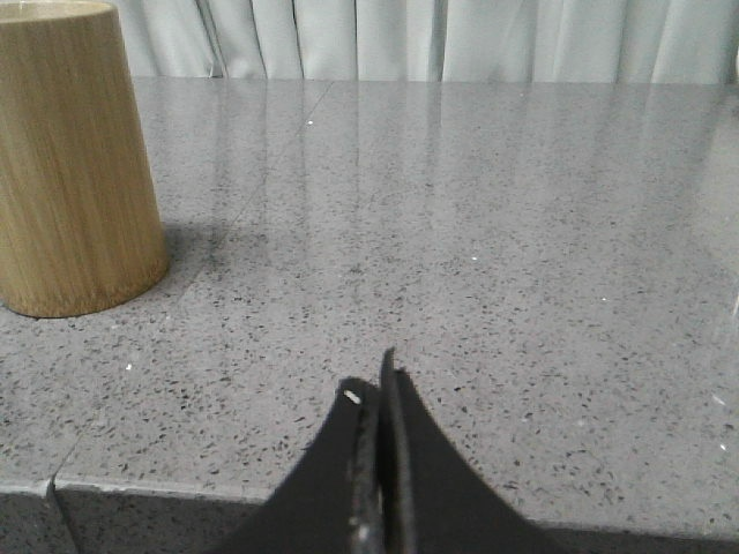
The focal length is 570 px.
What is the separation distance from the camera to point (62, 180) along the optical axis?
0.24 metres

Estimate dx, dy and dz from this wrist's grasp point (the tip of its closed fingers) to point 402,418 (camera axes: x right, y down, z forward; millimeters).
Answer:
(3, -7, -23)

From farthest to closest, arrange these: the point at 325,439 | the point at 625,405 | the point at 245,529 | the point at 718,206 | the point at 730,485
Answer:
the point at 718,206 → the point at 625,405 → the point at 730,485 → the point at 325,439 → the point at 245,529

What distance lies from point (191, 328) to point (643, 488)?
7.50 inches

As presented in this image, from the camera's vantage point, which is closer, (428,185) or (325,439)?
(325,439)

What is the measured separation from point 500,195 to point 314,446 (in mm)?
336

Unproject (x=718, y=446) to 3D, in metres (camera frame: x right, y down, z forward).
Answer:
(0.122, 0.063, 0.198)

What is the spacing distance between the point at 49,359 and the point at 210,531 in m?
0.11

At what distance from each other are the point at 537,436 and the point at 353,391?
12.2 centimetres

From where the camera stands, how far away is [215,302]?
0.28 m

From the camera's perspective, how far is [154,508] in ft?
0.61

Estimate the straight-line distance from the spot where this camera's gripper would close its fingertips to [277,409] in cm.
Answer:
10.8

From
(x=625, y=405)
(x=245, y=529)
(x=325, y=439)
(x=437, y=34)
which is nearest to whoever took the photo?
(x=245, y=529)

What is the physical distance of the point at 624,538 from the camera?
17.0 centimetres

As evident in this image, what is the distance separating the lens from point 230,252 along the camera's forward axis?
325mm

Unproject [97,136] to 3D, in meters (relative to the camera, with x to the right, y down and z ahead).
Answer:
(-0.114, -0.054, 0.244)

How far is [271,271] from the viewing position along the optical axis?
0.30m

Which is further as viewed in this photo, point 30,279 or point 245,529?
point 30,279

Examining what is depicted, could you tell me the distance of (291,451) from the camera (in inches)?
7.75

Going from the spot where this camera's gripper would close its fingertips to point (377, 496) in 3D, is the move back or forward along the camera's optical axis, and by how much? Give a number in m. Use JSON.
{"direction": "back", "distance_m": 0.023}

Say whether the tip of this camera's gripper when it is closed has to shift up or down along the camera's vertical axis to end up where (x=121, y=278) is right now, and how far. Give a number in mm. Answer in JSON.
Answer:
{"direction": "up", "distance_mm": 25}

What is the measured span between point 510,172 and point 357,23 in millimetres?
370

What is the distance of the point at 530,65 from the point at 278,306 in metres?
0.57

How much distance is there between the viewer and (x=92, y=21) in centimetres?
23.1

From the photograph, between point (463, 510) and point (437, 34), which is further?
point (437, 34)

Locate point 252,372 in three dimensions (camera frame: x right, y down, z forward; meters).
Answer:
(-0.047, 0.044, 0.234)

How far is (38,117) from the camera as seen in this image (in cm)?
22.7
